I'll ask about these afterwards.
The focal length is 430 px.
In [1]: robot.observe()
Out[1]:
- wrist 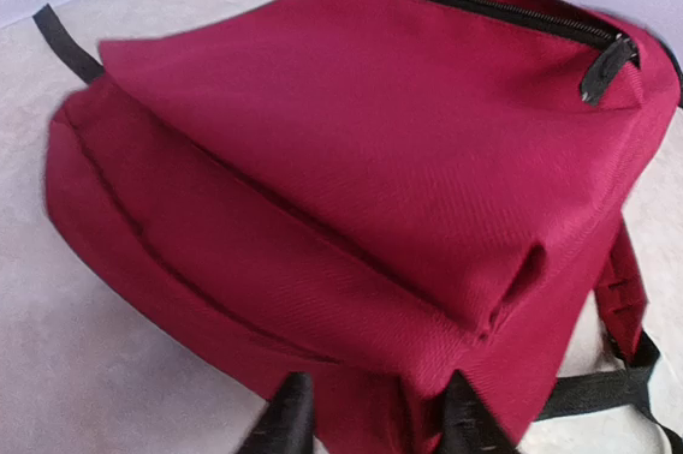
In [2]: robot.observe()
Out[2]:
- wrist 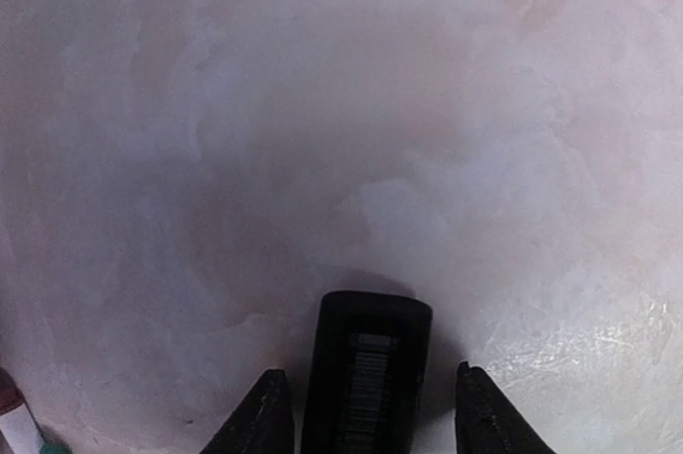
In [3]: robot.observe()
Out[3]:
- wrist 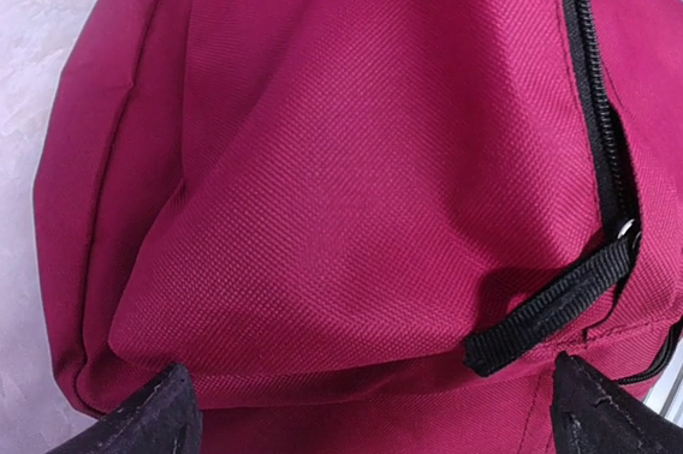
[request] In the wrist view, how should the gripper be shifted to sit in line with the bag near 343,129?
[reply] The move is 7 millimeters left and 54 millimeters up.
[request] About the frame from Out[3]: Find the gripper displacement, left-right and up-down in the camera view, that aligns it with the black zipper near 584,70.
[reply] Move the gripper 49 millimeters right and 71 millimeters up.
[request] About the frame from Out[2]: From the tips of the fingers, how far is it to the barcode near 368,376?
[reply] The barcode near 368,376 is 11 millimeters away.
